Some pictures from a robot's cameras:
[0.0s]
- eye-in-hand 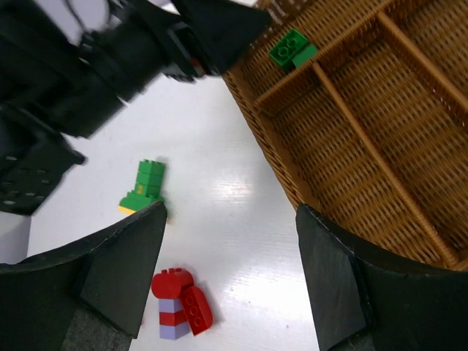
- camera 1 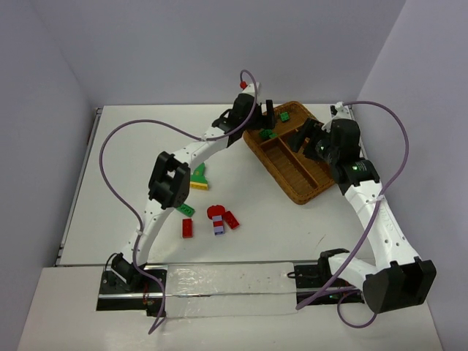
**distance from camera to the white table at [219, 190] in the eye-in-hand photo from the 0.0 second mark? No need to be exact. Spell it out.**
Forty-five centimetres

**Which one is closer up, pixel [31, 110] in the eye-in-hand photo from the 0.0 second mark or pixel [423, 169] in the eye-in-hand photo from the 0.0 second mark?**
Pixel [31, 110] in the eye-in-hand photo from the 0.0 second mark

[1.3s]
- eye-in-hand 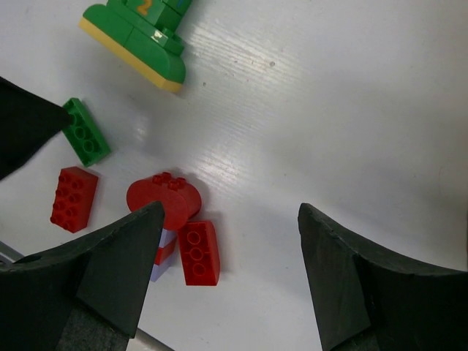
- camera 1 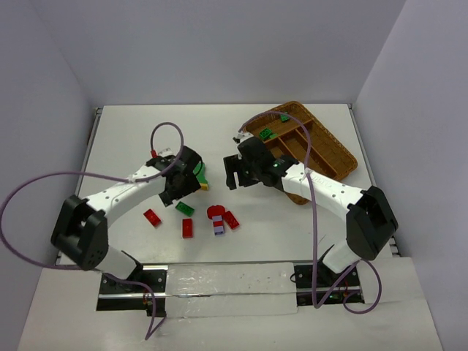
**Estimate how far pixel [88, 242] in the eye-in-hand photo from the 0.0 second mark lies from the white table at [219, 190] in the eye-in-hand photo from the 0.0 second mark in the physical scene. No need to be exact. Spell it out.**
Thirty-six centimetres

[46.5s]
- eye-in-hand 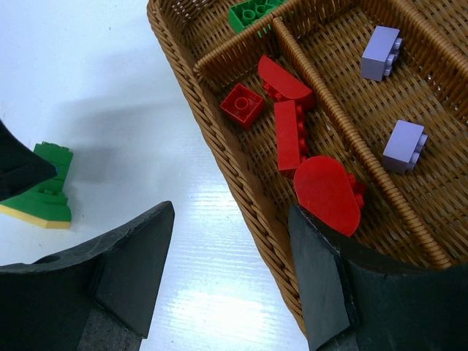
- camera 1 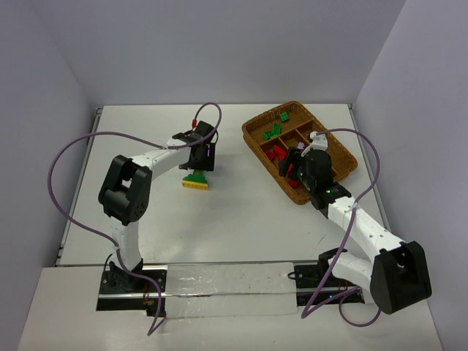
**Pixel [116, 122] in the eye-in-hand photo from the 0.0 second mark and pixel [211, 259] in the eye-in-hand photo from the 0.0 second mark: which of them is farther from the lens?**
Pixel [116, 122] in the eye-in-hand photo from the 0.0 second mark

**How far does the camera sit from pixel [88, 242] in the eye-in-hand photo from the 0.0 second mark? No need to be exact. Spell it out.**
Nine centimetres

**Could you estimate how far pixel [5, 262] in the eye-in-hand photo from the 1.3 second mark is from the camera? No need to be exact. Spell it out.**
Thirty-six centimetres

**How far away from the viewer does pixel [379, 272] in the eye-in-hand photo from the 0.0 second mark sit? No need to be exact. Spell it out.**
Six centimetres

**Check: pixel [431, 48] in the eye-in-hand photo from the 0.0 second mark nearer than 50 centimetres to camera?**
Yes

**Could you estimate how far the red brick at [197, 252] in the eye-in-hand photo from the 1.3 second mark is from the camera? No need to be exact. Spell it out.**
Twenty-seven centimetres

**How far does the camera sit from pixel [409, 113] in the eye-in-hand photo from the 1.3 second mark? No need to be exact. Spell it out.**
Twenty-three centimetres

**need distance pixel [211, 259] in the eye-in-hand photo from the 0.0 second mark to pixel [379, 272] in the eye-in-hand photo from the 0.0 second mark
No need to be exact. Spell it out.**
Forty centimetres

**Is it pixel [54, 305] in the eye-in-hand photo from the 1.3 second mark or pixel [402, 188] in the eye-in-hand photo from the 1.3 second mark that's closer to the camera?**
Pixel [54, 305] in the eye-in-hand photo from the 1.3 second mark

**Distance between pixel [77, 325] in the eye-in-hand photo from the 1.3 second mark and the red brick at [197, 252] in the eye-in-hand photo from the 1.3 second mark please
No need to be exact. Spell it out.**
Twenty centimetres

